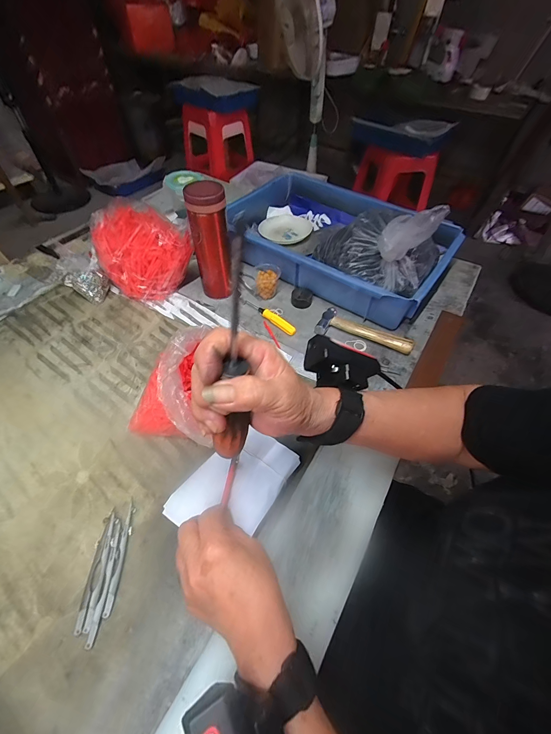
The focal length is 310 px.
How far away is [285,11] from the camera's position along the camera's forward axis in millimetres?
1559

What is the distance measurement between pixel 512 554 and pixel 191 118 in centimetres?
237.4

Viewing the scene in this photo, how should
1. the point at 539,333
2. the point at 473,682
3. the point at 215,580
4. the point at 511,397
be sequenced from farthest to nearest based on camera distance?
the point at 539,333, the point at 511,397, the point at 215,580, the point at 473,682

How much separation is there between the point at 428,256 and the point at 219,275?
13.97 inches

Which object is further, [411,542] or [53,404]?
[53,404]

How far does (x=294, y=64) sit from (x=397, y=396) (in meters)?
2.254

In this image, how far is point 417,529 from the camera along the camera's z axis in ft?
0.980

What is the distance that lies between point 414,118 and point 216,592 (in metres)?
2.130

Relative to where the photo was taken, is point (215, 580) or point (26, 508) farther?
point (26, 508)

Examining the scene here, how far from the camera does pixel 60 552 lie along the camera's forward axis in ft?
1.094

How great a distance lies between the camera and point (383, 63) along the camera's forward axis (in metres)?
2.085

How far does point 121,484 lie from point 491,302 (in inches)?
71.78

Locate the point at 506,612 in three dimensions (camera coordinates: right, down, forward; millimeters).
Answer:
(140, 149, 190)

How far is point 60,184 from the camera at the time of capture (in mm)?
2111

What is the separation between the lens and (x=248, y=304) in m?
0.580

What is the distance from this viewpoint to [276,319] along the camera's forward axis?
547 mm

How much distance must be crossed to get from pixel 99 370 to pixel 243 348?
0.357 metres

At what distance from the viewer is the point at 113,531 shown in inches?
13.42

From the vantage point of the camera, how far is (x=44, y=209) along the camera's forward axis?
2.203 meters

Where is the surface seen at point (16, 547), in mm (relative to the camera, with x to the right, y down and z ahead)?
(-279, 195, 337)

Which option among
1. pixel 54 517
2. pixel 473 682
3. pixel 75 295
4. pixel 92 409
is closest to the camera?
pixel 473 682

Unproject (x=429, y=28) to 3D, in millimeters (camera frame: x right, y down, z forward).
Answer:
(929, -2043, 1885)

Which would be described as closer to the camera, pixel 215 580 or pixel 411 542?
pixel 215 580
